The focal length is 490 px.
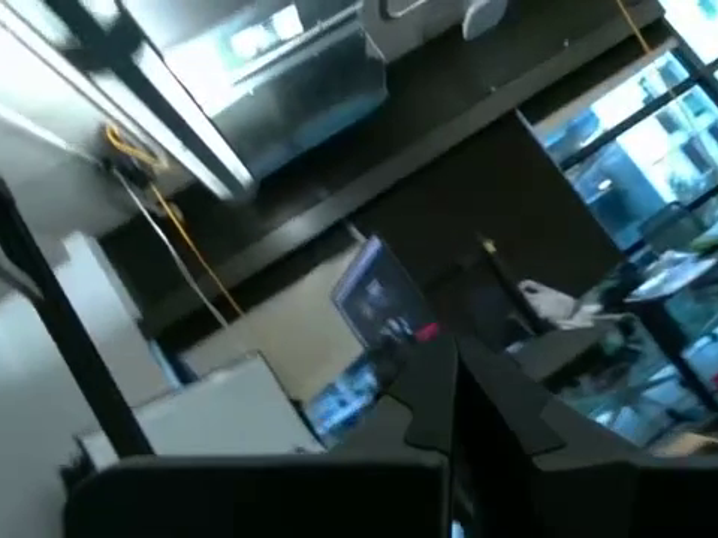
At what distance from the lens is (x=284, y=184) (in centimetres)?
308.9

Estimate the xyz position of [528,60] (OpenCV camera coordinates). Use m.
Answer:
(1.112, -1.365, 3.076)

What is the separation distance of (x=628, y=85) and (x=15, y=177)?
352.8cm

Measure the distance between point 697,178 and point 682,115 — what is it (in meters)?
0.436

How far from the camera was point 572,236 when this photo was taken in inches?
114.49

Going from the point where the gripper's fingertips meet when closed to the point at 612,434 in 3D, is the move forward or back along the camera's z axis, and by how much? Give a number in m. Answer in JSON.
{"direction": "back", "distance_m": 0.047}

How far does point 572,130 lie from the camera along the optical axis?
3.047 metres

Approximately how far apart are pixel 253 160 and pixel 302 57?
2.348 ft

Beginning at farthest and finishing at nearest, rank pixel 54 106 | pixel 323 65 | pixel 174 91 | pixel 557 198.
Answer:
1. pixel 557 198
2. pixel 323 65
3. pixel 54 106
4. pixel 174 91

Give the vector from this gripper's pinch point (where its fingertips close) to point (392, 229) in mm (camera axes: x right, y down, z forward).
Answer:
(195, -264, 2903)

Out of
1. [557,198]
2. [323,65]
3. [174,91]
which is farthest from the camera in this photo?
[557,198]

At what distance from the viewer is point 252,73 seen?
2386 mm

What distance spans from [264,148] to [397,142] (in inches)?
32.11

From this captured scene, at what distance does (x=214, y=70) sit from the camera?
2279 millimetres

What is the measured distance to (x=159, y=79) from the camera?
1.752 m

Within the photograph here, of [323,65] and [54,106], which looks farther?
[323,65]

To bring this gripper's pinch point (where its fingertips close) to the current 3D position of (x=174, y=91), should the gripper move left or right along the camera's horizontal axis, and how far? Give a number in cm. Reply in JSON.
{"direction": "left", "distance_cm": 69.1}

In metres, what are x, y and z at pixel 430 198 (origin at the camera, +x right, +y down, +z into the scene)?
(0.451, -0.444, 3.019)

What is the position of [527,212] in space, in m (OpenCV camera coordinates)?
(1.057, -0.351, 2.956)

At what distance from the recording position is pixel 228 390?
47.29 inches

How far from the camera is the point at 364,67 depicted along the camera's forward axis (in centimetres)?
274.6

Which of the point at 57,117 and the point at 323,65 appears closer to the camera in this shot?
the point at 57,117

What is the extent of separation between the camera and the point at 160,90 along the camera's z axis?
1792mm

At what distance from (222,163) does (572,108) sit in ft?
7.297

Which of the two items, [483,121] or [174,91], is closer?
[174,91]

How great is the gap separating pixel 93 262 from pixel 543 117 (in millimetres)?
2863

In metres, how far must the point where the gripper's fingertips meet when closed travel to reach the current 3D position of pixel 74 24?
1.688
